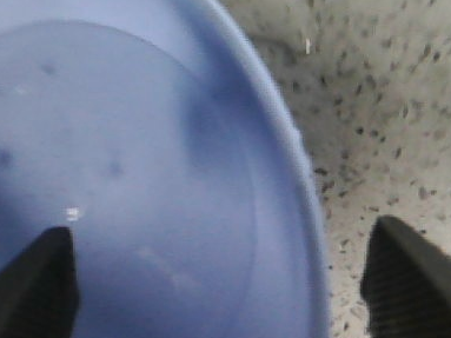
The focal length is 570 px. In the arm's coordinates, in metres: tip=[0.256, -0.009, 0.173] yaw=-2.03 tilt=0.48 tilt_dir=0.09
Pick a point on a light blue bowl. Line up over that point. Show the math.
Light blue bowl: pixel (46, 75)
Where the gripper would land: (260, 235)
Offset right in the picture ≈ -0.061 m
Offset up in the picture ≈ 0.045 m
Picture right, in the arm's axes = (cos(yaw), sin(yaw)) = (cos(-2.03), sin(-2.03)) = (-0.443, -0.896)
Picture up, in the arm's axes = (-sin(yaw), cos(yaw)) = (0.896, -0.443)
Move = offset right · picture right + offset up · picture up = -0.061 · (-0.443, -0.896) + 0.045 · (0.896, -0.443) = (0.067, 0.035) m
Target = tip + move = (0.256, -0.009) + (0.067, 0.035) = (0.323, 0.026) m
Distance to move = √(0.067² + 0.035²) = 0.076 m
Lined up before moving (within 0.02 m)? 0.076 ≥ 0.02, so no
